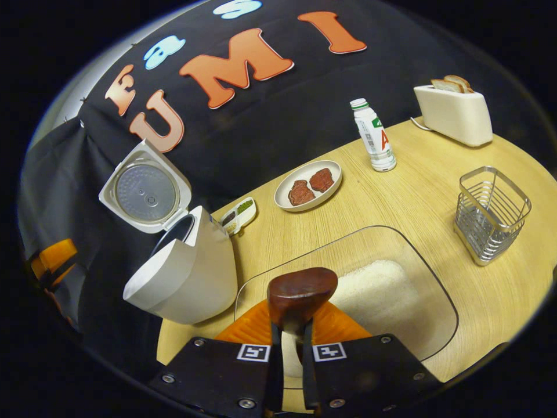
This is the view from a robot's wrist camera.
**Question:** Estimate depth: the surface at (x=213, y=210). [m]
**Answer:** Approx. 0.883 m

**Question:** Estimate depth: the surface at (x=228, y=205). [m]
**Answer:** Approx. 0.829 m

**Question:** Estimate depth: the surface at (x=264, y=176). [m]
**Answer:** Approx. 0.770 m

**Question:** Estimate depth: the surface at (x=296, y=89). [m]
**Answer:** Approx. 0.525 m

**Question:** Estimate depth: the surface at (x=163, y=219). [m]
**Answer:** Approx. 0.471 m

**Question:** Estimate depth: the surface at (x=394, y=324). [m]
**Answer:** Approx. 0.150 m

